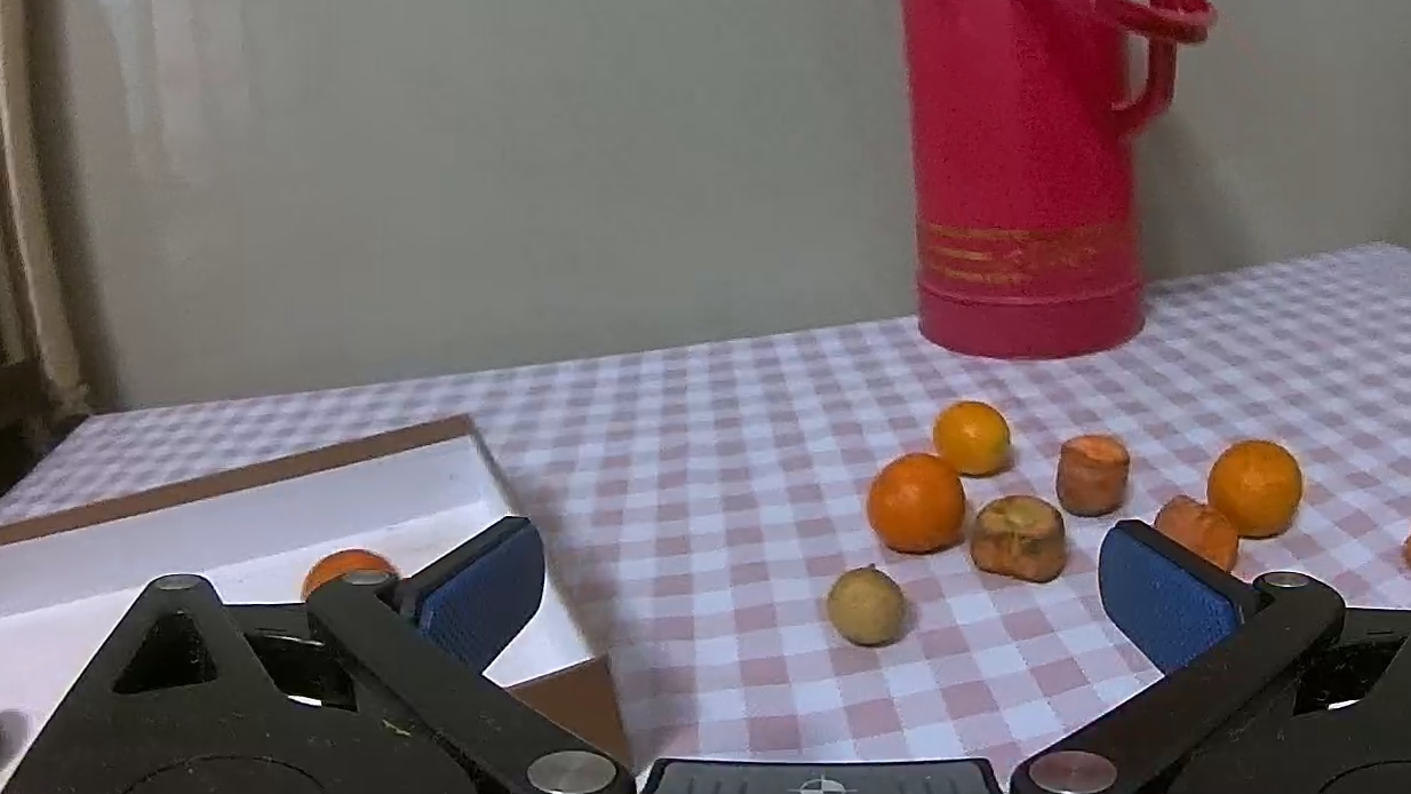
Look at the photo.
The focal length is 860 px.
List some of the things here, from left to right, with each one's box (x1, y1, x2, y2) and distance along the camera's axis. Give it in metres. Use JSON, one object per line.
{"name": "green round fruit", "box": [826, 566, 907, 646], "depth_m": 0.265}
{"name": "orange fruit", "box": [867, 453, 966, 553], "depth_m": 0.316}
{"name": "orange fruit", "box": [932, 400, 1011, 477], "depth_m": 0.372}
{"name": "orange fruit", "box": [1154, 495, 1239, 572], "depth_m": 0.274}
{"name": "orange fruit", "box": [1206, 439, 1304, 539], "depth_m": 0.291}

